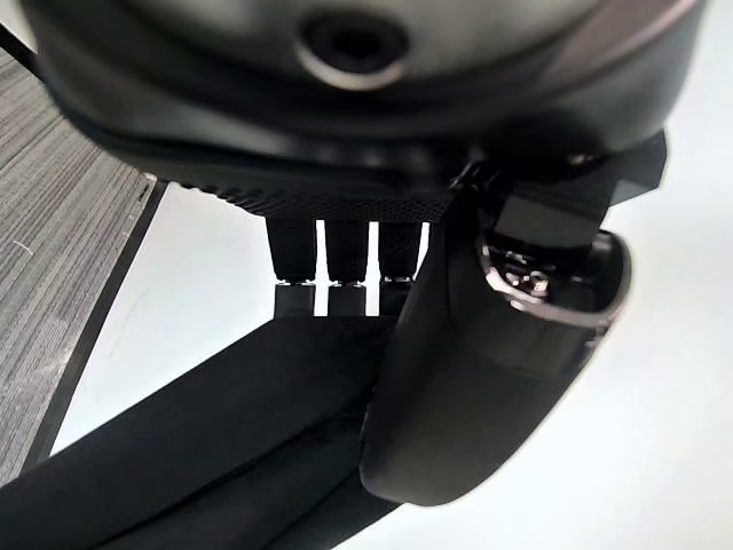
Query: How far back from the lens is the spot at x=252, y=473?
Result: around 4.1 in
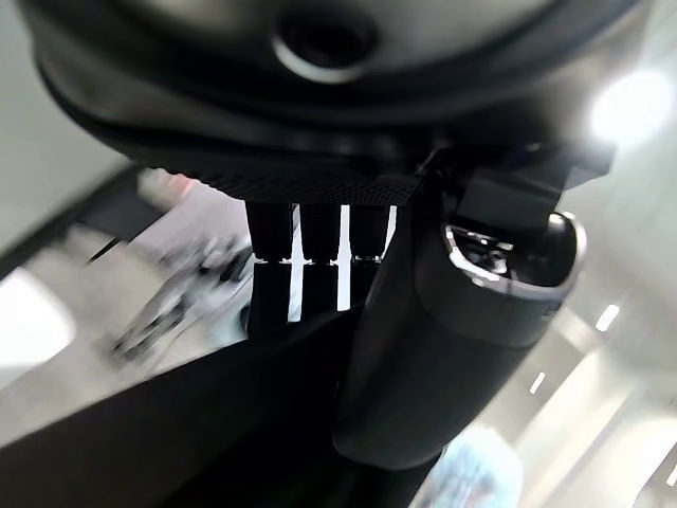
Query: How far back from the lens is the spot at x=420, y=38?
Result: around 1.8 in
